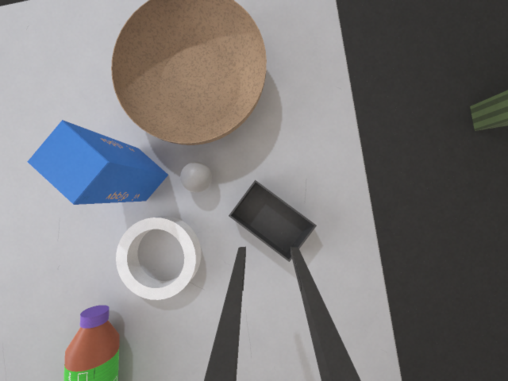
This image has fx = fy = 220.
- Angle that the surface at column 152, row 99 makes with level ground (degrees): 32
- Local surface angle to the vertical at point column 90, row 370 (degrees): 57
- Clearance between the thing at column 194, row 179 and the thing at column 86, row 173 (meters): 0.026
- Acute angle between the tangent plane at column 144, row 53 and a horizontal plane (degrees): 46
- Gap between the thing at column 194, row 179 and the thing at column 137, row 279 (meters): 0.044
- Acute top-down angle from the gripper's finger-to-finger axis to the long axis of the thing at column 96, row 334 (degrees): 89
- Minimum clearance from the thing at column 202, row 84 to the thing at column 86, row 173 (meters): 0.030
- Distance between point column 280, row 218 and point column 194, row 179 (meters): 0.123
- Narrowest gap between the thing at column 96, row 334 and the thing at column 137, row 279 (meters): 0.038
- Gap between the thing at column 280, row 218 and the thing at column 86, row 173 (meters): 0.105
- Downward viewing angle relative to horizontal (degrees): 87
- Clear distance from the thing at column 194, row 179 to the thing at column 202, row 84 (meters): 0.022
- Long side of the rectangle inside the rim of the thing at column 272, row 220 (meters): 0.089
